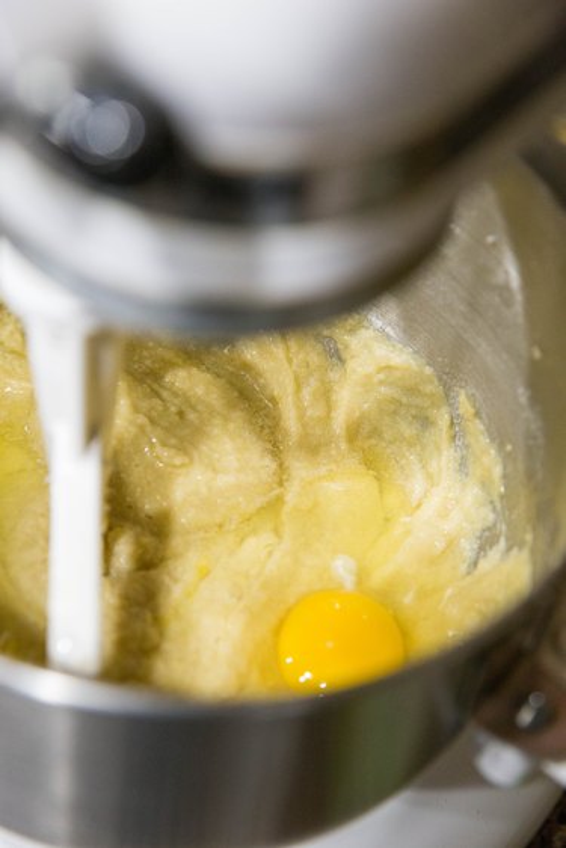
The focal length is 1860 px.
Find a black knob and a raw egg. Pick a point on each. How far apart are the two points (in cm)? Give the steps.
Black knob: at (110, 133), depth ≈ 37.7 cm
Raw egg: at (337, 642), depth ≈ 64.7 cm
Offset in the image plane ≈ 14.6 cm
Depth offset = 64.7 - 37.7 = 27.0 cm
Distance = √(offset in the image plane² + depth offset²) = √(14.6² + 27.0²) = 30.7 cm
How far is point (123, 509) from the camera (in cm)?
69.9
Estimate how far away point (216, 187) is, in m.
0.386
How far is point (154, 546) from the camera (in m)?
0.689
